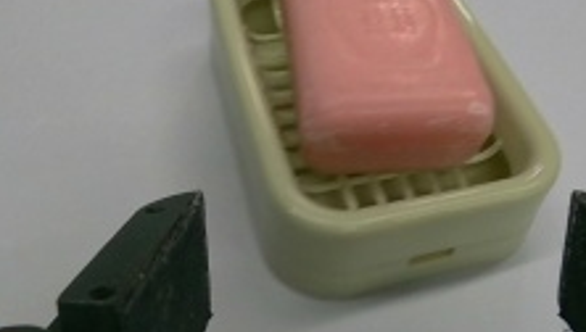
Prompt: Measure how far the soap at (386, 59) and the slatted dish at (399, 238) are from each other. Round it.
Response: roughly 0.05 meters

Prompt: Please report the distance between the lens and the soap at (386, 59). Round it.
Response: The soap at (386, 59) sits about 0.16 meters away.

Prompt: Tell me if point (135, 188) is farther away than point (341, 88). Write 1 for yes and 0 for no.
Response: 1

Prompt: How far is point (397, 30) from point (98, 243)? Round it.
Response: 0.11 meters

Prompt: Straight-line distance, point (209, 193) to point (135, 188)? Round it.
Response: About 0.02 meters, straight-line.

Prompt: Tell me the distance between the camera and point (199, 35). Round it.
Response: 0.23 meters or so.

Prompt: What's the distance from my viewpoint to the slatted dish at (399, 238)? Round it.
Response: That's 0.15 meters.

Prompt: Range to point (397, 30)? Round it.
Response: Roughly 0.17 meters.

